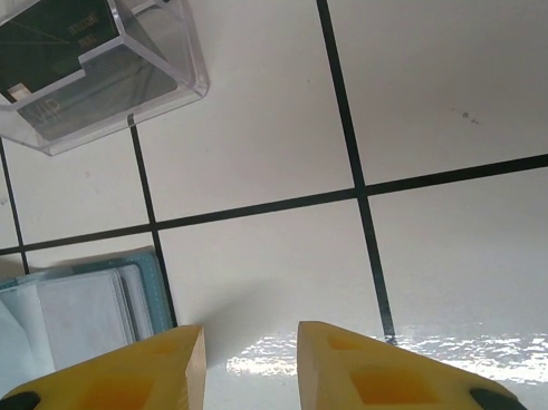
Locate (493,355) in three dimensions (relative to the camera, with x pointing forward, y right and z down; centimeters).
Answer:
(15.9, 7.5, 5.2)

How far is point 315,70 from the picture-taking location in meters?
0.168

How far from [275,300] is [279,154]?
0.202ft

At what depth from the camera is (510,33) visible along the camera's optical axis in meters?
0.143

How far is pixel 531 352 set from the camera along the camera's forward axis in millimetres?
154

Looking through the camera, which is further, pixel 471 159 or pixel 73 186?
pixel 73 186

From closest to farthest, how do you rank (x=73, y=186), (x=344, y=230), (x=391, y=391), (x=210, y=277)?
(x=391, y=391) → (x=344, y=230) → (x=210, y=277) → (x=73, y=186)

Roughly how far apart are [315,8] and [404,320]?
0.122m

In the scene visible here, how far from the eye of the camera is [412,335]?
0.553 ft

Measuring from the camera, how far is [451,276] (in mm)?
160

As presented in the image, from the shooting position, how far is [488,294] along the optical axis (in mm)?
157

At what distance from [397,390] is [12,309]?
0.231 meters

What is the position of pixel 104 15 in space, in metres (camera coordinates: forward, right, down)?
(0.155, -0.063, -0.070)

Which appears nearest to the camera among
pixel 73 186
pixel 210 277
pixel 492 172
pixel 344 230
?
pixel 492 172

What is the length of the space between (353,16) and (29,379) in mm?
246

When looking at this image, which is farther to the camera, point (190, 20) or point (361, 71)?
point (190, 20)

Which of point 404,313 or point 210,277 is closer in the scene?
point 404,313

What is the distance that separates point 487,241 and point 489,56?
0.201 feet

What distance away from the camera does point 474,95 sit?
0.149 meters

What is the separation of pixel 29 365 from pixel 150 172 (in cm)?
13.3

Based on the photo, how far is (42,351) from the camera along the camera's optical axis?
0.235 m

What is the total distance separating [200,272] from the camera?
0.661 ft

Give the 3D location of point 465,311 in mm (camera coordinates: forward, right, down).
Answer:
(160, 67, 37)
